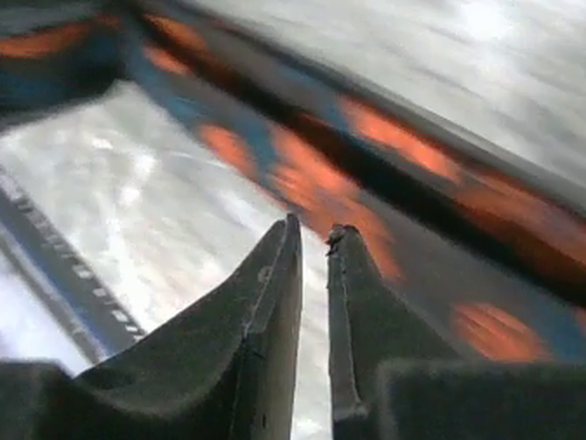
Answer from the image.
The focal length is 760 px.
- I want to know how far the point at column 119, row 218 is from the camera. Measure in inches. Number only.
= 14.8
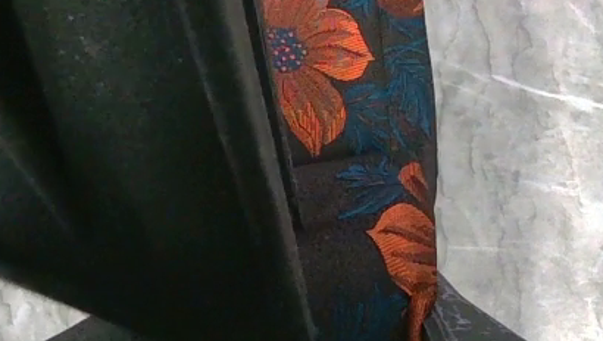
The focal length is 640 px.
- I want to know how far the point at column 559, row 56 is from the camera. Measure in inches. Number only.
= 6.1
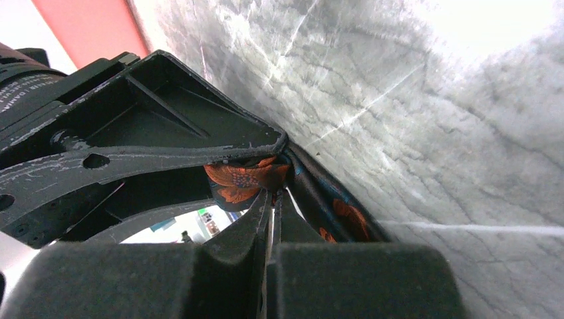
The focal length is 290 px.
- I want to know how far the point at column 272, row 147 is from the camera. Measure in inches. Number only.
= 5.3
